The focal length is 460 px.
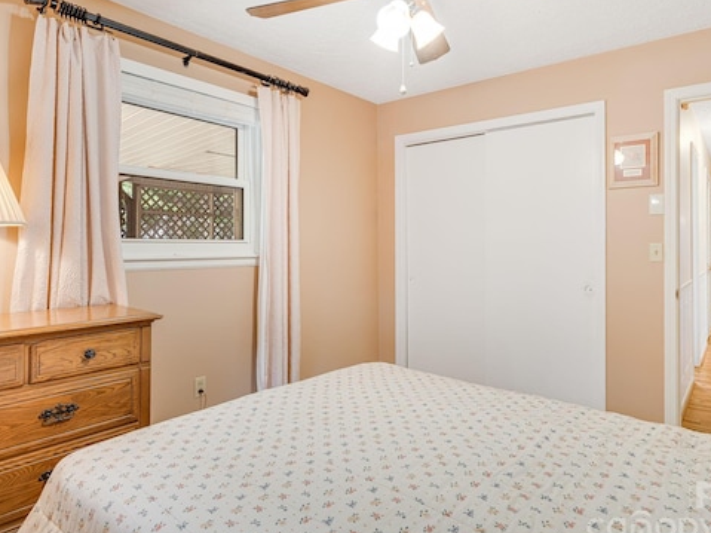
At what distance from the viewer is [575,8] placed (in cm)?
216

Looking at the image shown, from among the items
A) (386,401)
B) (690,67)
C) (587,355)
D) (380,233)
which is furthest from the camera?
(380,233)

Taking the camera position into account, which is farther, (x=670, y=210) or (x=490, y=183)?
(x=490, y=183)

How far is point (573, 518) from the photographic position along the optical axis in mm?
914

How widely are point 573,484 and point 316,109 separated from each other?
2.86 m

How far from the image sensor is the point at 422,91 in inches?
135

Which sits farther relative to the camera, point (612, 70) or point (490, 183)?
point (490, 183)

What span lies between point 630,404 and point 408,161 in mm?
2281

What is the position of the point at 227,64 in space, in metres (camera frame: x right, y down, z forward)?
(-0.73, -1.16, 2.61)

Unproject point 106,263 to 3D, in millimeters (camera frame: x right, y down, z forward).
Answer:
(-1142, -16, 2156)

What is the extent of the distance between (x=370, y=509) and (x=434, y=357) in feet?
8.86

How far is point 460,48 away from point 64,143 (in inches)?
82.9

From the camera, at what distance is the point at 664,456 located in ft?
3.82

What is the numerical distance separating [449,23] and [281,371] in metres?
2.20

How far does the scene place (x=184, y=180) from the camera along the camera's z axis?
8.59ft

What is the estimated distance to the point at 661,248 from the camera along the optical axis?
2533 mm

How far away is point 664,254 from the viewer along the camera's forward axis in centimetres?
252

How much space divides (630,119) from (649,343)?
1.31 metres

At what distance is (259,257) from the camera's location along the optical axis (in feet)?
9.47

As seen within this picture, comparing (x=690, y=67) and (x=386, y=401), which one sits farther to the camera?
(x=690, y=67)

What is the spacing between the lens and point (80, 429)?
1.76 m

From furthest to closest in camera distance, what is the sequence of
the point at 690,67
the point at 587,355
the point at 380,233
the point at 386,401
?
the point at 380,233 > the point at 587,355 > the point at 690,67 > the point at 386,401

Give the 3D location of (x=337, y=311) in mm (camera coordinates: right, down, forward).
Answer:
(-130, 334, 3496)
